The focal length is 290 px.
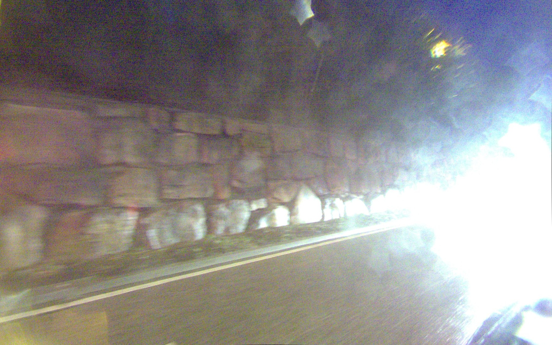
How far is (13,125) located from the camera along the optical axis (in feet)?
13.2

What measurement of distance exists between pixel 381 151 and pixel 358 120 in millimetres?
6801

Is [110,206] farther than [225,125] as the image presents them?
No

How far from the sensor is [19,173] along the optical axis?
13.3 ft

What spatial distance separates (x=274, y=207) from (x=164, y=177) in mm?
2690

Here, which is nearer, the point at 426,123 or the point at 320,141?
the point at 320,141

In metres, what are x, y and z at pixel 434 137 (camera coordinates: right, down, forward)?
(12.51, -2.33, 21.96)

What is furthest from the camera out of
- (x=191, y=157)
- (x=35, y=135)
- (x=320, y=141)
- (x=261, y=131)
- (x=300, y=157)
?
(x=320, y=141)

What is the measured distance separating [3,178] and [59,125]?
988 millimetres

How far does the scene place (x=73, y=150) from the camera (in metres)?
4.45

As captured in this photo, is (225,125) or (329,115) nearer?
(225,125)

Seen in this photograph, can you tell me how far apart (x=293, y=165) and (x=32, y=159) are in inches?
204

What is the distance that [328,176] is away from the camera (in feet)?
27.2

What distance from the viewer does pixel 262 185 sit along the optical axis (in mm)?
6697

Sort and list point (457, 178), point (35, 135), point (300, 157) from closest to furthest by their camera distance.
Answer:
point (35, 135)
point (300, 157)
point (457, 178)

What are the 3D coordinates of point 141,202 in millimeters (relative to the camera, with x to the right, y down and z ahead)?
(-2260, 561, 4949)

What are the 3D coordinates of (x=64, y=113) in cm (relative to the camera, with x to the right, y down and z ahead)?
(-325, -83, 445)

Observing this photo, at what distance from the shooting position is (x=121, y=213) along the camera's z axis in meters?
4.68

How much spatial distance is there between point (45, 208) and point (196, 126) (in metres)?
2.78

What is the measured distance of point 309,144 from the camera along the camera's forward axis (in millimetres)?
7959

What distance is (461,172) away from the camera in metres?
14.8

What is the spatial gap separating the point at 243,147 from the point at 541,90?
53486 mm

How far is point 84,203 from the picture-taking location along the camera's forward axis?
4.46 m
